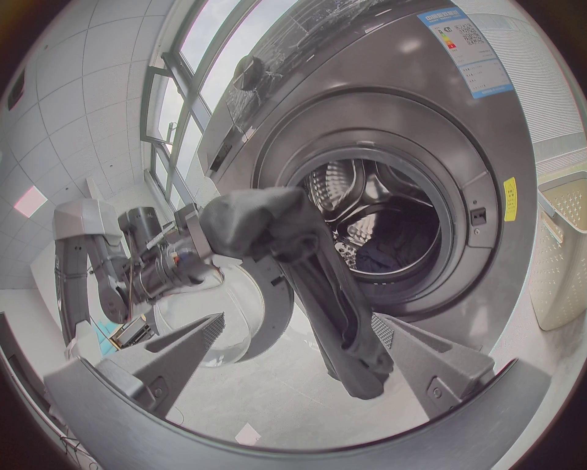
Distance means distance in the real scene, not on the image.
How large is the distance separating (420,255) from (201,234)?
1.356ft

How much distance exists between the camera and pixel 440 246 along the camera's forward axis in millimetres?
203

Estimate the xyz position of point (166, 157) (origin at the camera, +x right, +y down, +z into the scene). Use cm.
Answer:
(-222.5, -135.2, 215.9)

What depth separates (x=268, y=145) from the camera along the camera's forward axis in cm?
25.0

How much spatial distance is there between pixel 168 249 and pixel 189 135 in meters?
2.19

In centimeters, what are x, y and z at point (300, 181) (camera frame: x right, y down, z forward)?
(1.2, -8.8, 25.8)

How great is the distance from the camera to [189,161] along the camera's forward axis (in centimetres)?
188.9

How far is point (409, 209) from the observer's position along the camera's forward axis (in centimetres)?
39.6

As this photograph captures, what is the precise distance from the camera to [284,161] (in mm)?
257

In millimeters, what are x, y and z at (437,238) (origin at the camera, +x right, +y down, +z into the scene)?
(263, 8, 229)

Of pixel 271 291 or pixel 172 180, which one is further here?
pixel 172 180

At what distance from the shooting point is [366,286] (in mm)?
347

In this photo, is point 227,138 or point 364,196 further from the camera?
point 364,196

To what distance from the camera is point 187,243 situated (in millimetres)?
155

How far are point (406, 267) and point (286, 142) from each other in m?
0.35

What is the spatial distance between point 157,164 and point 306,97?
3.99 meters

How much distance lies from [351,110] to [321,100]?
0.04m

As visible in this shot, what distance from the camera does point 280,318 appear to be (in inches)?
15.86

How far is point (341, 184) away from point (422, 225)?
0.28m

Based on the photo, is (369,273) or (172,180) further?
(172,180)

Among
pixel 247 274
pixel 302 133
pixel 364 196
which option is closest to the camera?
pixel 302 133

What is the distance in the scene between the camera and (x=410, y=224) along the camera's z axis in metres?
0.34

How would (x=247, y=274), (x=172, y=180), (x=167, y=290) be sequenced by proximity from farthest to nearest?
1. (x=172, y=180)
2. (x=247, y=274)
3. (x=167, y=290)
